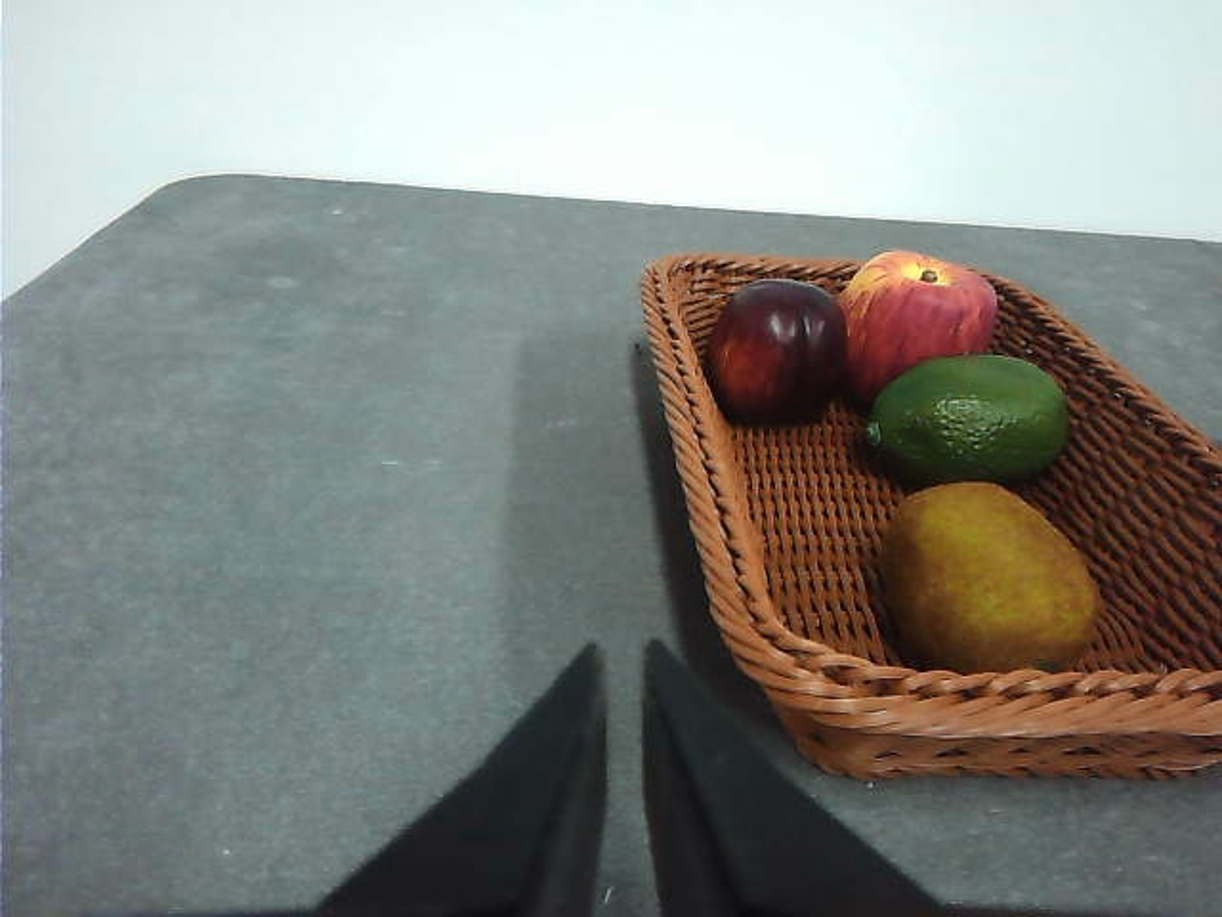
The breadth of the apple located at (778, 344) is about 6.1 centimetres.
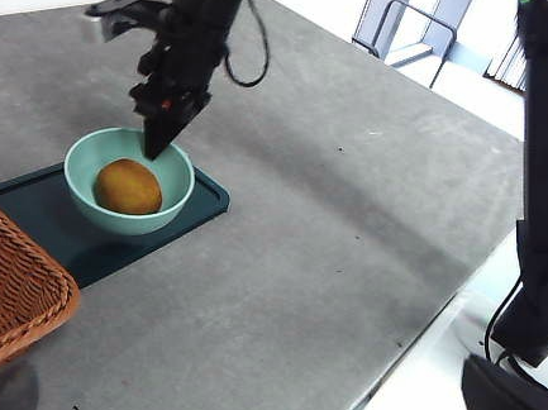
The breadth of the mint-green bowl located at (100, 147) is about 12.4 centimetres.
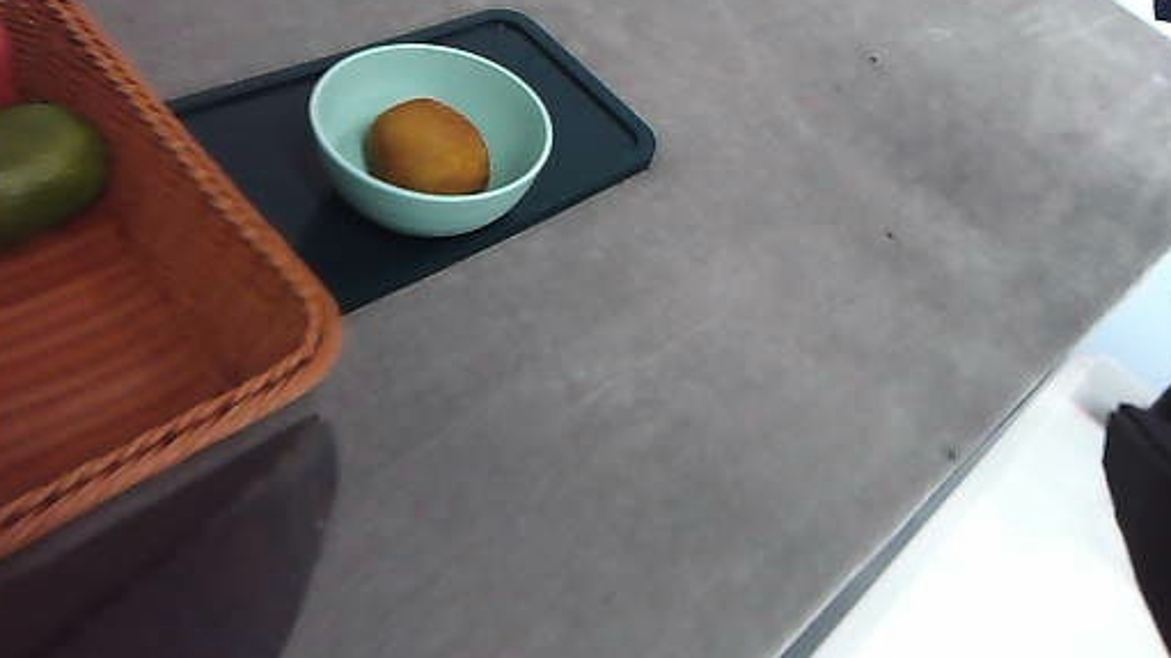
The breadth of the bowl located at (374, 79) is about 12.0 centimetres.
